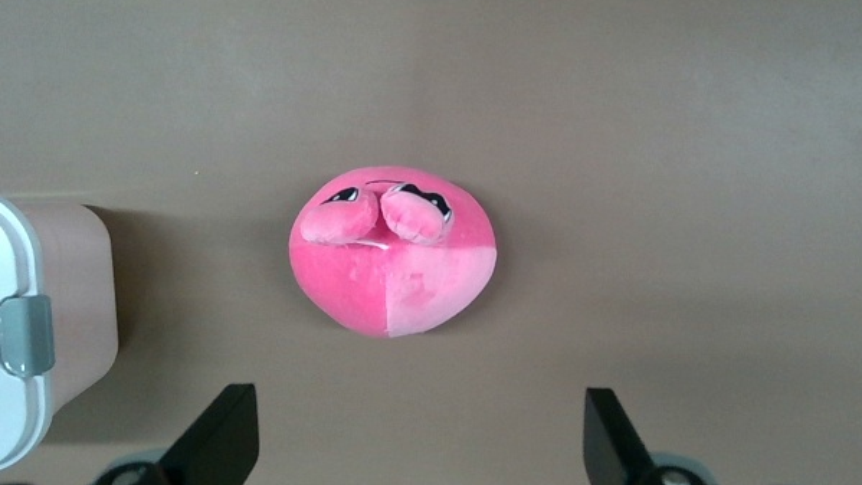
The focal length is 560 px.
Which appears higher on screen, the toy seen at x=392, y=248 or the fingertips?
The toy seen at x=392, y=248 is higher in the image.
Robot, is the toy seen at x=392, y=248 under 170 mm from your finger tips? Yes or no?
No
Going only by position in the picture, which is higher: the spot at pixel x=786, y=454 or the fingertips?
In the picture, the fingertips appear higher than the spot at pixel x=786, y=454.
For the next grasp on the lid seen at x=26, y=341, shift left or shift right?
From what I can see, left.
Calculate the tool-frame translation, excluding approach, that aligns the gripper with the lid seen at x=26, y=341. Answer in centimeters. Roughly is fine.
The gripper should go 33 cm to the left and 8 cm down.
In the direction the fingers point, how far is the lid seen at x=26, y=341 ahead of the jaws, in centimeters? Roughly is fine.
26 cm more.
